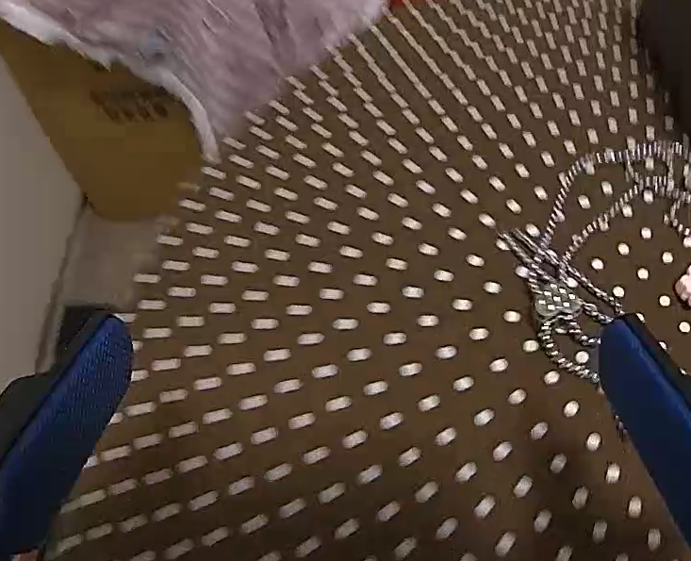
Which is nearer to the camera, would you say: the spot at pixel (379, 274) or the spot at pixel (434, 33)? the spot at pixel (379, 274)
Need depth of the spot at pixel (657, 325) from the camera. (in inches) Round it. 6 inches
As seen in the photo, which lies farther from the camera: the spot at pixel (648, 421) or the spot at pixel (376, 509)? the spot at pixel (376, 509)
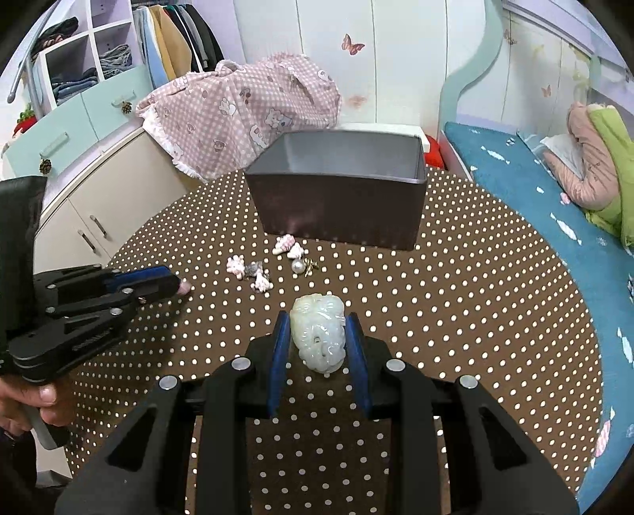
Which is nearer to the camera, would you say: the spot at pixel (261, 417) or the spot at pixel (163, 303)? the spot at pixel (261, 417)
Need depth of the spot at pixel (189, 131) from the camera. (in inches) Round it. 28 inches
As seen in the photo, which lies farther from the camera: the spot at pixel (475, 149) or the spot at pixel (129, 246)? the spot at pixel (475, 149)
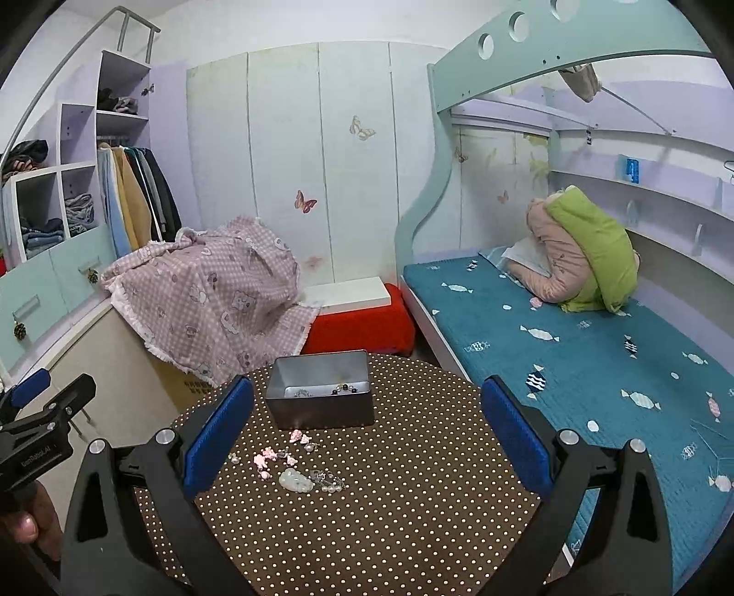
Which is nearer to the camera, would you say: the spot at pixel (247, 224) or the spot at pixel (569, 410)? the spot at pixel (569, 410)
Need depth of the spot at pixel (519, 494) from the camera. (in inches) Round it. 9 inches
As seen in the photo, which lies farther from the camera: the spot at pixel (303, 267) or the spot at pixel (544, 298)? the spot at pixel (303, 267)
